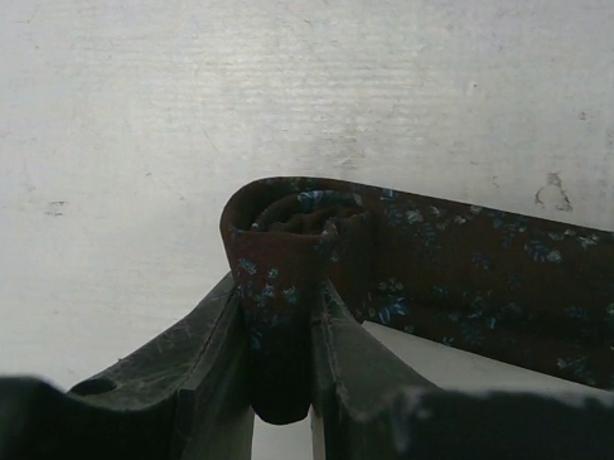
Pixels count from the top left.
Q: Camera-to-surface at (472, 290) range?
A) 125mm
B) 188mm
A: B
Q: Camera-to-surface at (246, 233) range?
A) 115mm
B) 55mm
A: A
Q: Camera-to-surface at (194, 299) range?
A) 150mm
B) 211mm
A: B
Q: Camera-to-surface at (221, 381) range?
A) 77mm
B) 153mm
C) 109mm
A: A
